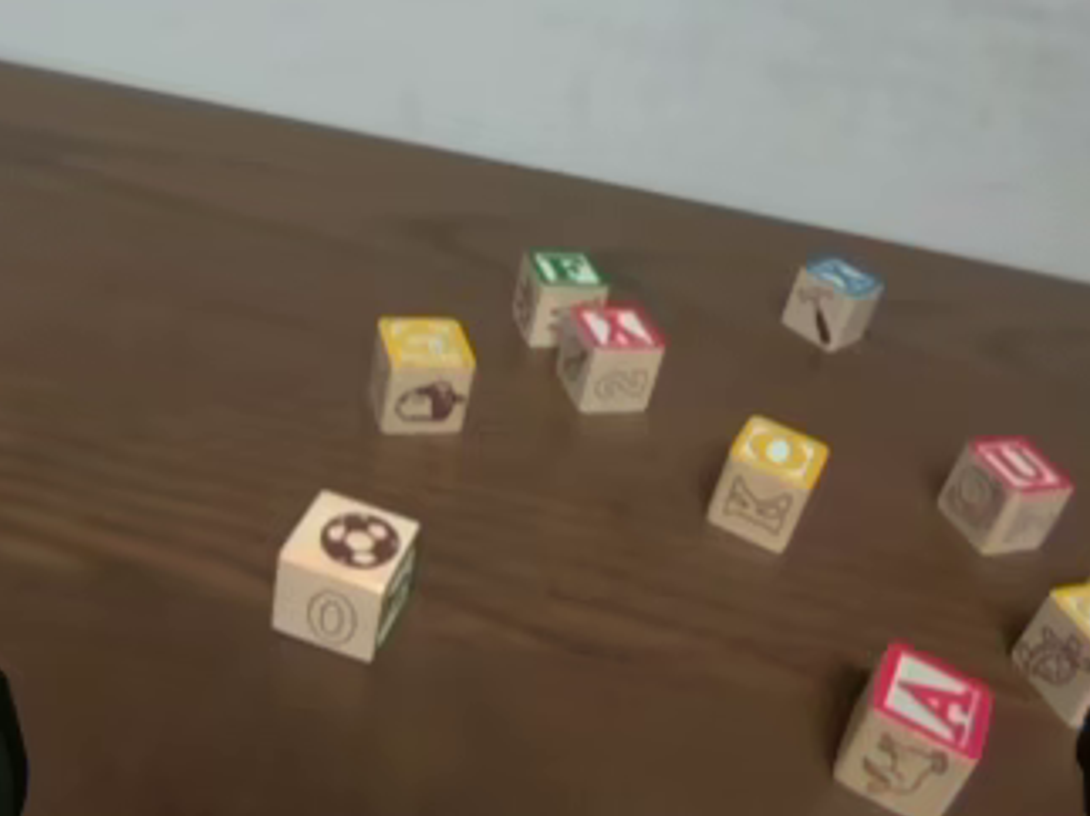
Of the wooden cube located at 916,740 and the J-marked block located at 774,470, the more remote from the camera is the J-marked block.
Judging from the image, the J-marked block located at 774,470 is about 41 millimetres long.
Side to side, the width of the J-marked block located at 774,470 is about 28 millimetres.
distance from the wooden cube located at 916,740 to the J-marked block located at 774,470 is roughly 106 millimetres
